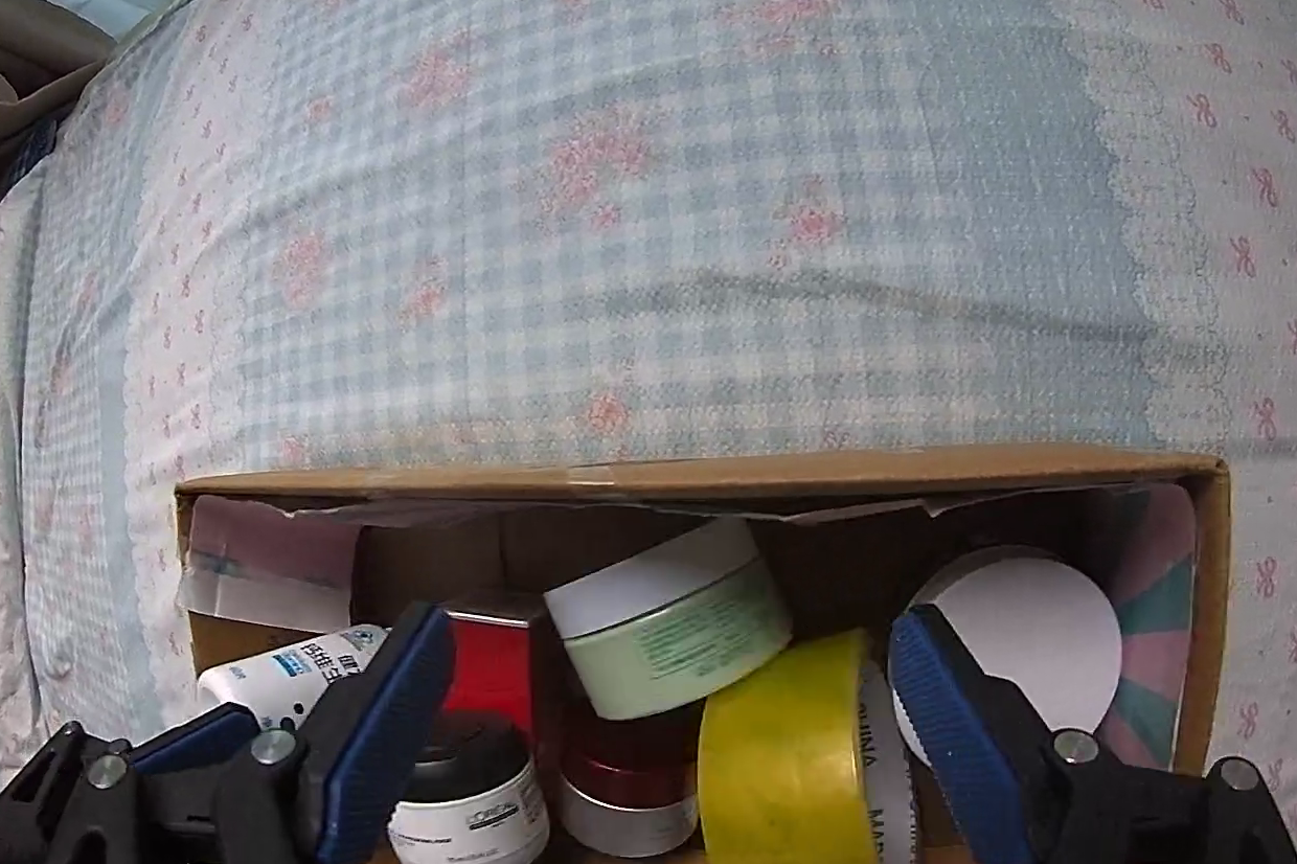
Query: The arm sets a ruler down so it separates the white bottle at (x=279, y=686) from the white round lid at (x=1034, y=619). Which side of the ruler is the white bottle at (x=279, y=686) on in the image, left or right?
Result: left
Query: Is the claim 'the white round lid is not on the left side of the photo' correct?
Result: yes
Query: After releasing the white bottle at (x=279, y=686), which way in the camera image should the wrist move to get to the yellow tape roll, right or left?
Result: right
